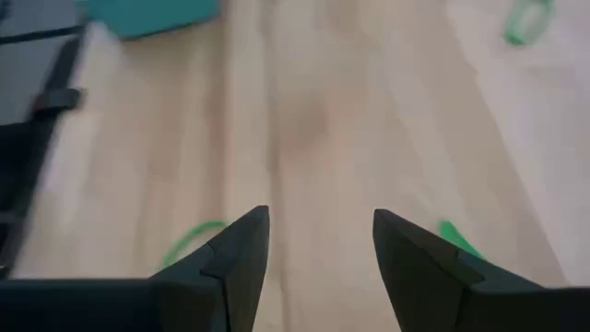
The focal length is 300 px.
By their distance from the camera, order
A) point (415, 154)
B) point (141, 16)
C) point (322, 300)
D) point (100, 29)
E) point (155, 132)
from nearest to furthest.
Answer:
1. point (322, 300)
2. point (415, 154)
3. point (155, 132)
4. point (141, 16)
5. point (100, 29)

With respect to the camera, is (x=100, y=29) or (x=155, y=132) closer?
(x=155, y=132)

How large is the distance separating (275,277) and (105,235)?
0.152 meters

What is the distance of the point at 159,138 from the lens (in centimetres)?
28.7

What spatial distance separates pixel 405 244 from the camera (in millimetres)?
82

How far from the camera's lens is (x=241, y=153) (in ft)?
0.882

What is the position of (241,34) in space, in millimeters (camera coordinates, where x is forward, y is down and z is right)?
(335, -150, -61)

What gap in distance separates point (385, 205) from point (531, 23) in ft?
0.799

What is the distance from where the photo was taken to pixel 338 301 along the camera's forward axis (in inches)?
8.20

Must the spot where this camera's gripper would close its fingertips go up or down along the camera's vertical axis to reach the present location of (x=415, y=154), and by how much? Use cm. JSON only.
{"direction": "up", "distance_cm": 2.9}

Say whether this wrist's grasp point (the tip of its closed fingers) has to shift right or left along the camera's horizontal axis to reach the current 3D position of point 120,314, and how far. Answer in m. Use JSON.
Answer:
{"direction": "left", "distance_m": 0.031}

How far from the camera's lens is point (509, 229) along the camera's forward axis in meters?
0.214

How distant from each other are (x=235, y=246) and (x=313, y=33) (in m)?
0.301

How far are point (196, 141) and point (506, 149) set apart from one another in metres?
0.268

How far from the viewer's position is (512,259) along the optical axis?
205 mm

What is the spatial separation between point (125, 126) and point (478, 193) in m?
0.327

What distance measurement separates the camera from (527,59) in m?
0.273

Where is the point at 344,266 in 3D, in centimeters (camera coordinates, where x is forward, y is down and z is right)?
(21.8, 7.2, 3.6)

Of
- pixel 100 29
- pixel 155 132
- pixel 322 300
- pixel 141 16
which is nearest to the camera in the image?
pixel 322 300

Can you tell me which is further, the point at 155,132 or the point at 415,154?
the point at 155,132

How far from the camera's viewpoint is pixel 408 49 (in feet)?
0.971

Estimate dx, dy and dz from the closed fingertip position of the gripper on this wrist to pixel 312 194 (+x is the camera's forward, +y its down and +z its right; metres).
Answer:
(0.135, 0.003, 0.003)

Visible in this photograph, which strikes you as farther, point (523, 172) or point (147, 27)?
point (147, 27)

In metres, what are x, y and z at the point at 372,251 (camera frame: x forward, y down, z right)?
(0.220, 0.062, 0.057)

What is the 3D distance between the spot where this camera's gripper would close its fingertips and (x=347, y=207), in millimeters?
131

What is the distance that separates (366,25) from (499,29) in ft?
0.427

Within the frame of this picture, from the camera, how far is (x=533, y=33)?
0.285 metres
